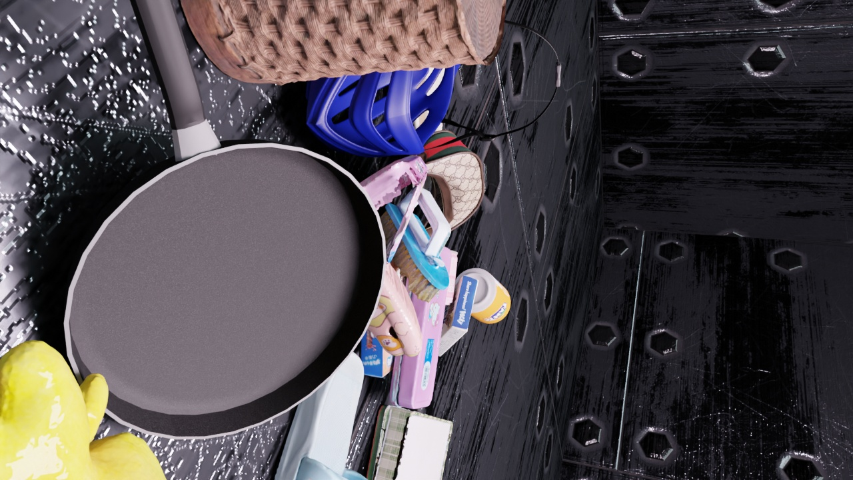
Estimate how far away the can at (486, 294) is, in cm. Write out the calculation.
Opposite edges: (473, 268), (496, 323)
Real size parallel to the image plane ≈ 10.8 cm
Size in the image = sqrt((496 - 473)^2 + (323 - 268)^2) = 60 px
Focal length ≈ 610 px
Depth = focal length * real size / size in the image = 610 * 10.8 / 60 = 109.8 cm
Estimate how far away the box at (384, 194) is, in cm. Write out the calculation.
Opposite edges: (368, 177), (395, 250)
Real size parallel to the image plane ≈ 8.0 cm
Size in the image = sqrt((395 - 368)^2 + (250 - 177)^2) = 78 px
Depth = focal length * real size / size in the image = 610 * 8.0 / 78 = 62.6 cm
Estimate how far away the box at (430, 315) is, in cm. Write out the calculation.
Opposite edges: (444, 247), (412, 409)
Real size parallel to the image plane ≈ 21.4 cm
Size in the image = sqrt((444 - 412)^2 + (409 - 247)^2) = 165 px
Depth = focal length * real size / size in the image = 610 * 21.4 / 165 = 79.1 cm
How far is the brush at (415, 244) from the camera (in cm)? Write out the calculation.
Opposite edges: (410, 192), (428, 301)
Real size parallel to the image plane ≈ 13.1 cm
Size in the image = sqrt((428 - 410)^2 + (301 - 192)^2) = 110 px
Depth = focal length * real size / size in the image = 610 * 13.1 / 110 = 72.6 cm
